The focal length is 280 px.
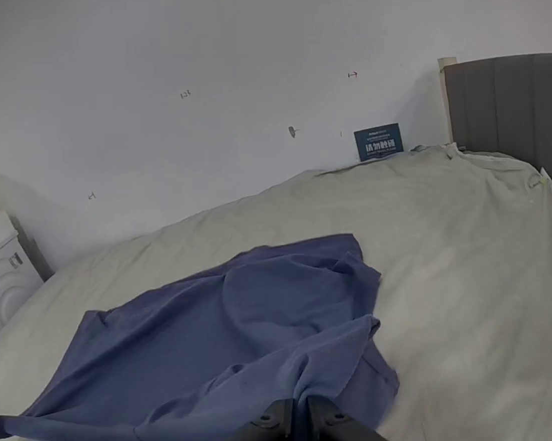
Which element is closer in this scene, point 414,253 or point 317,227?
point 414,253

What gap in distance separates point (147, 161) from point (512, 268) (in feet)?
4.138

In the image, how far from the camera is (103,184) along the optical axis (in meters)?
1.203

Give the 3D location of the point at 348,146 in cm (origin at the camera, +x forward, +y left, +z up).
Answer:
(106.4, -27.2, 29.4)

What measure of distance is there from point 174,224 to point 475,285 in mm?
1031

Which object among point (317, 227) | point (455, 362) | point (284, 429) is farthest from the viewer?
point (317, 227)

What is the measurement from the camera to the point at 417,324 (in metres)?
0.280

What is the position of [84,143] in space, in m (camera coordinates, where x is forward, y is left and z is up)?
(1.130, 0.888, 0.399)

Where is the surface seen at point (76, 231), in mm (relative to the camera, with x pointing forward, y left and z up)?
(1314, 1079, -5)

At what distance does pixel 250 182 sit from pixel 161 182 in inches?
15.51

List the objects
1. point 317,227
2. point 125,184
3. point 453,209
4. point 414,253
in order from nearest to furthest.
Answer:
point 414,253
point 453,209
point 317,227
point 125,184

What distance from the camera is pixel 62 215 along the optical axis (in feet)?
4.218

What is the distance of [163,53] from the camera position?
973mm

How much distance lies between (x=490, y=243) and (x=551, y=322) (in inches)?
6.47

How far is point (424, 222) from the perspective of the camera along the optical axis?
46.0 cm

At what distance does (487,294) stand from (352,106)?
899 mm

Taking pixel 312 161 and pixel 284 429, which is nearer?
pixel 284 429

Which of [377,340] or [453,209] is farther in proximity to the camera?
[453,209]

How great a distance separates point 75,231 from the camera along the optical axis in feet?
4.316

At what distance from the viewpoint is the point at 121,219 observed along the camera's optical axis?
1264 millimetres

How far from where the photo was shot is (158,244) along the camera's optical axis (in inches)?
36.27

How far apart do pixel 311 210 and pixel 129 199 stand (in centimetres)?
93.2

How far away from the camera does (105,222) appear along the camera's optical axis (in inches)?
50.29
